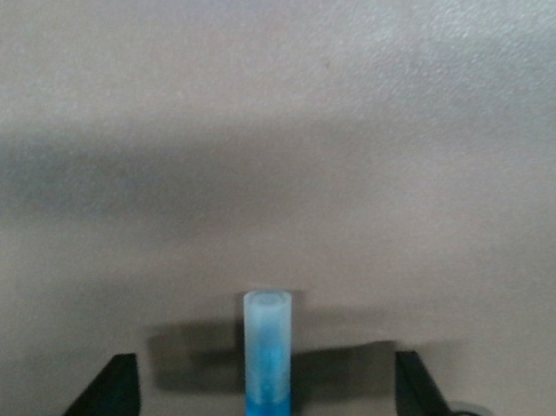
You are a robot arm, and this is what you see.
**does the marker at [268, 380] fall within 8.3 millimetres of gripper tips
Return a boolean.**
False

